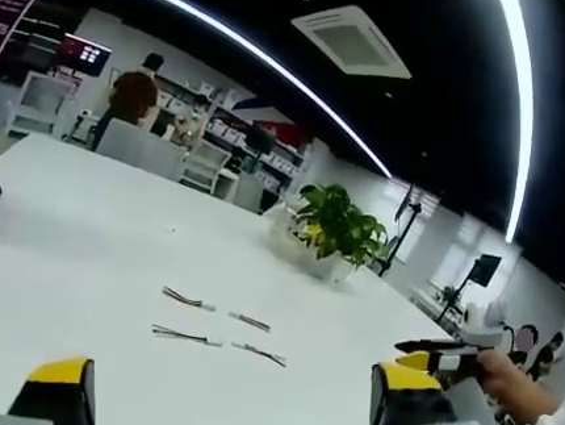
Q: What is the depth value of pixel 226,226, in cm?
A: 96.1 centimeters
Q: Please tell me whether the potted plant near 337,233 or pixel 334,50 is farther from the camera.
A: pixel 334,50
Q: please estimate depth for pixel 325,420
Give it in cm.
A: 30.0 centimeters
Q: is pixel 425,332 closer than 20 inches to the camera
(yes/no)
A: no
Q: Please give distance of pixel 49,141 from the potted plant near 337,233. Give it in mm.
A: 1127 millimeters
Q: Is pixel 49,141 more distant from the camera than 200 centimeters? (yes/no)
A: no
